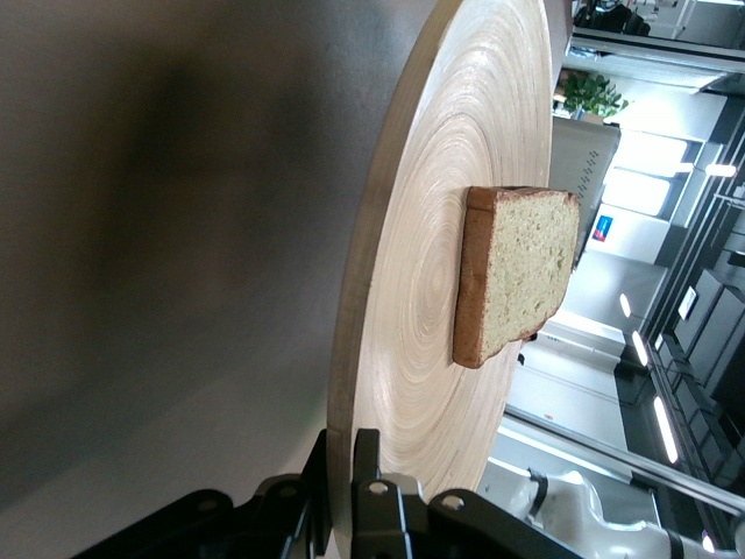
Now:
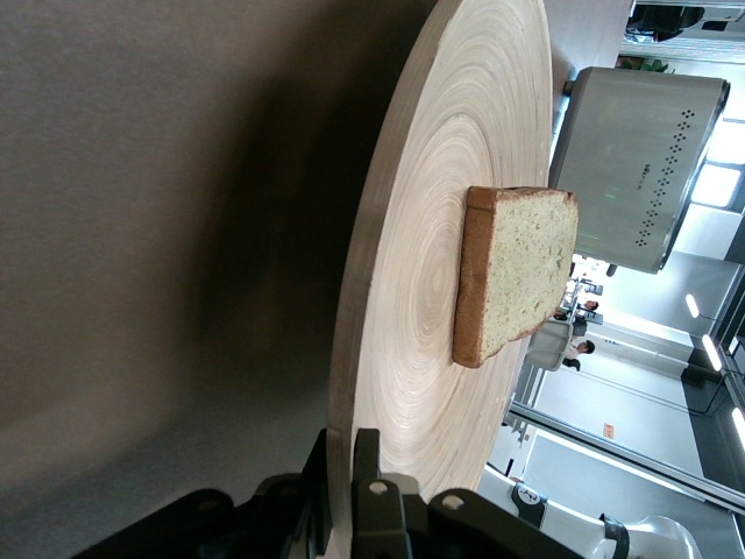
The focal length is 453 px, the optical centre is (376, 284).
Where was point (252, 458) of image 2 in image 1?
[310, 371]
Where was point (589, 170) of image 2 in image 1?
hidden
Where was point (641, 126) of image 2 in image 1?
[561, 161]
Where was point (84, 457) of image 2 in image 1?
[261, 348]
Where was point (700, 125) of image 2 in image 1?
[601, 163]
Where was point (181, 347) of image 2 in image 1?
[296, 301]
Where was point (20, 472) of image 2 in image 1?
[247, 349]
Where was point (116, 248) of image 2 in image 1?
[286, 253]
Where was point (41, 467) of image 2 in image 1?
[251, 349]
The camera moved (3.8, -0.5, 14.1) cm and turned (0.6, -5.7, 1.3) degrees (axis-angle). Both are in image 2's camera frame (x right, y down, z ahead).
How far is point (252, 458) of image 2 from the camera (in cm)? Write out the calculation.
In image 1: (310, 371)
Lens distortion: small
With the camera's turn undone = (310, 371) rotated by (-0.6, 5.7, -1.3) degrees = (357, 376)
Parallax in x = 357 - 252 = 105 px
Pixels from centre = 357 - 376 = -19 px
Depth = (focal length * move right - pixels from centre * move ahead) / parallax = (453 * 3.8 - (-19) * 14.1) / 105 = (1721.4 - (-267.9)) / 105 = 1989.3 / 105 = 18.9 cm
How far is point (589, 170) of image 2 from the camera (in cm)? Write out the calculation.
In image 1: hidden, so can't triangulate
Estimated depth ≈ 58.7 cm
